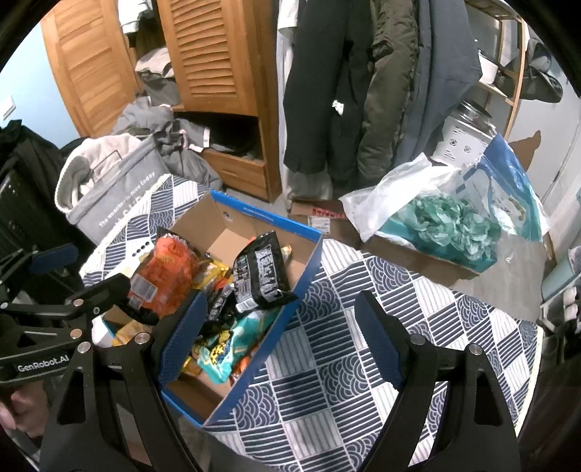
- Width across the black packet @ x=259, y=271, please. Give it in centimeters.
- The black packet @ x=259, y=271: about 7.0 centimeters.
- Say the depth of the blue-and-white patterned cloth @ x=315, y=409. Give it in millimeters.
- 259 millimeters or so.
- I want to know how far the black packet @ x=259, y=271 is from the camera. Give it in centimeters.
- That's 28.2 centimeters.
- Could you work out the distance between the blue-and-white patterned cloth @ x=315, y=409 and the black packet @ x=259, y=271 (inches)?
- 9.1 inches
